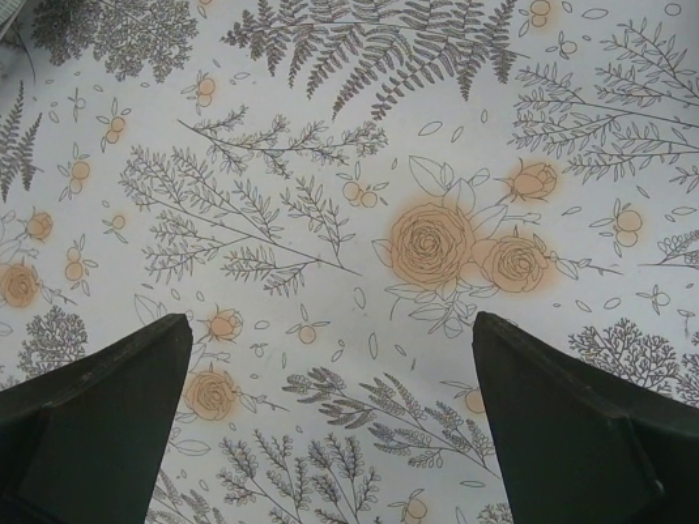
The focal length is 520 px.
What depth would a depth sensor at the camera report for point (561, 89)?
24.0 centimeters
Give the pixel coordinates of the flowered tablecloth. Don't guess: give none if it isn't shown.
(439, 247)
